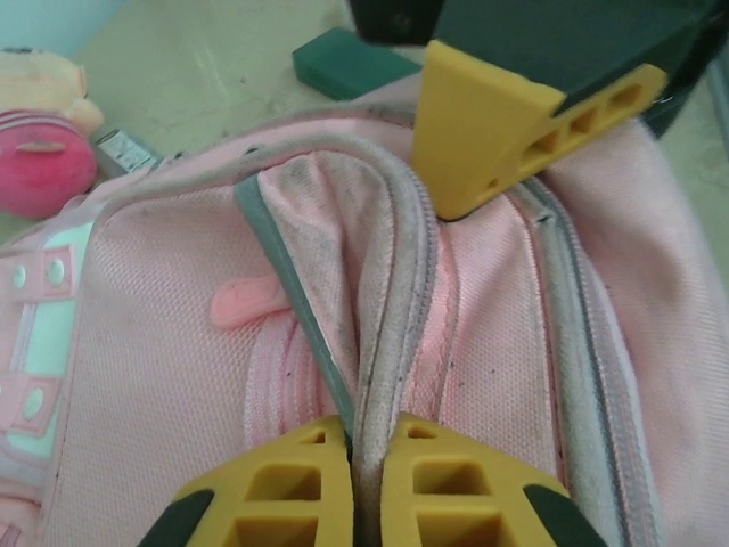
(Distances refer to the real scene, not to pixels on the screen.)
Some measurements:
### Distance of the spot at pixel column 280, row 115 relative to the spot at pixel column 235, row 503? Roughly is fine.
They're about 17 inches apart.

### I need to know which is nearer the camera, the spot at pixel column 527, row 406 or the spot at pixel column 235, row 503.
It looks like the spot at pixel column 235, row 503 is nearer.

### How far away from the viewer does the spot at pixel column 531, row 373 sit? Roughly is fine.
Around 4 inches.

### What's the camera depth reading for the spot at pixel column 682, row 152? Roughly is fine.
Maybe 14 inches.

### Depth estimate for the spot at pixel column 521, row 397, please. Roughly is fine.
Depth: 4 inches.

